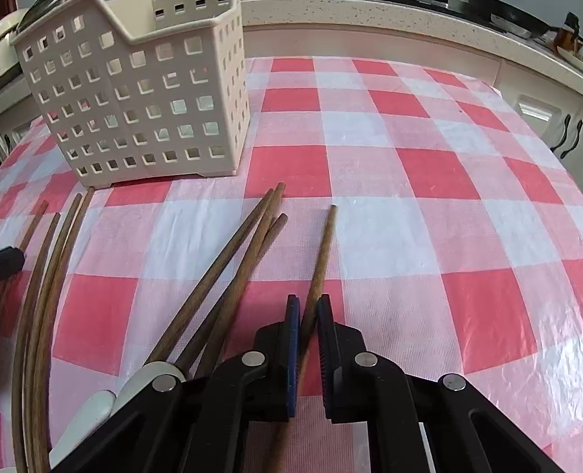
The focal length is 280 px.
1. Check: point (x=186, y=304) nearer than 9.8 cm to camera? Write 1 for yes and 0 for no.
0
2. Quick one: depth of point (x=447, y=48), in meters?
approximately 0.316 m
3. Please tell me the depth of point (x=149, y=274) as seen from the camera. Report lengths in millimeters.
approximately 145 mm
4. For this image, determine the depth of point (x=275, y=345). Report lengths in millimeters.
approximately 89 mm
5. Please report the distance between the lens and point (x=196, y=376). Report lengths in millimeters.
approximately 111 mm
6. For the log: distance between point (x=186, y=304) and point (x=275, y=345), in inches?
approximately 2.5 in
